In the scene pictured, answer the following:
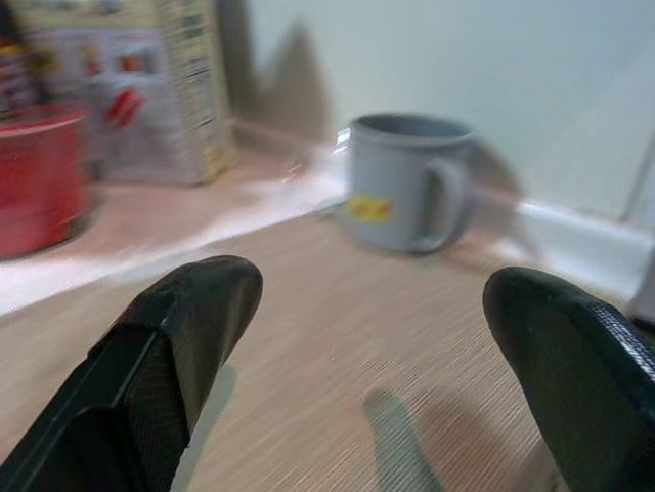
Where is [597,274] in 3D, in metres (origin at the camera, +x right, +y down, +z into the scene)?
(0.162, 0.017, 0.254)

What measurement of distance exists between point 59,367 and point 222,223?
0.527 ft

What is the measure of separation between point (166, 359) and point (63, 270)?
0.240 metres

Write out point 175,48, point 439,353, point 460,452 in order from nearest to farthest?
point 460,452 → point 439,353 → point 175,48

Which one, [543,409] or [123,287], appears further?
[123,287]

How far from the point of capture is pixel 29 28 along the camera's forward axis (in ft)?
1.068

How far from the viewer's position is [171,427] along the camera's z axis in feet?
0.225

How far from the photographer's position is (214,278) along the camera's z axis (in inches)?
3.41

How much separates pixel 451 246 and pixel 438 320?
89 millimetres

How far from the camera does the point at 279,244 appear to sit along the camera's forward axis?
0.956 feet

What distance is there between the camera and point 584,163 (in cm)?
25.6

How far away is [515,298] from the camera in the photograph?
90 mm

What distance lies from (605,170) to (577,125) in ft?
0.104

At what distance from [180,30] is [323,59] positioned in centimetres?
12.5

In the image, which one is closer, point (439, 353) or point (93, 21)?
point (439, 353)

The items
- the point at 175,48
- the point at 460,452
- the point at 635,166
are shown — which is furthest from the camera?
the point at 175,48

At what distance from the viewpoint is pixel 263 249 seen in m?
0.285

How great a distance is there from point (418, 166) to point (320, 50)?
0.659ft

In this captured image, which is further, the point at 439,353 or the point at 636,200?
the point at 636,200

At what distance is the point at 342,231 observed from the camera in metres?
0.312

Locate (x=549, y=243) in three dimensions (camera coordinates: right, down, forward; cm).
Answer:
(14.3, -0.2, 27.3)

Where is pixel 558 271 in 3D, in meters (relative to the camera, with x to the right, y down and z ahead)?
(0.144, 0.015, 0.264)

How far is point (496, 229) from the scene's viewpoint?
0.971 ft
